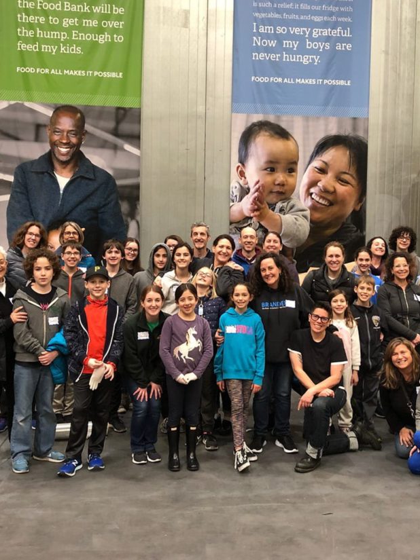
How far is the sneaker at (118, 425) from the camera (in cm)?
558.6
